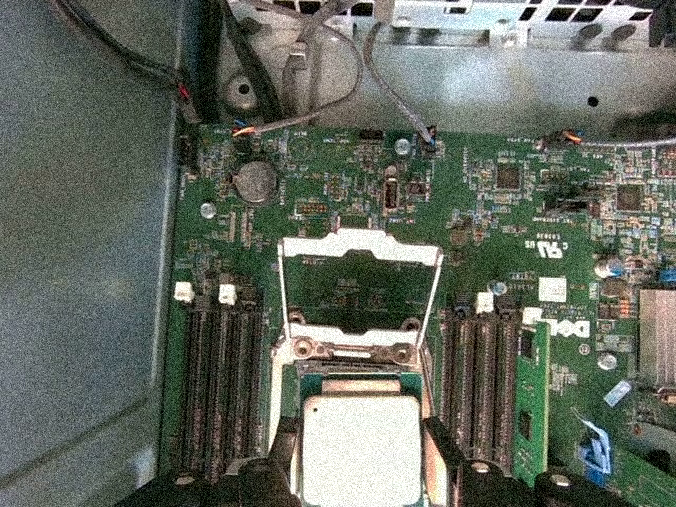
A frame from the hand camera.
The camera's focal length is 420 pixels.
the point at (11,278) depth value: 11.2 cm
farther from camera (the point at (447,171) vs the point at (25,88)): the point at (447,171)
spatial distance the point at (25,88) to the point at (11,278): 5.2 cm
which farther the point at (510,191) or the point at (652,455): the point at (510,191)
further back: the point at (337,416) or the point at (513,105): the point at (513,105)
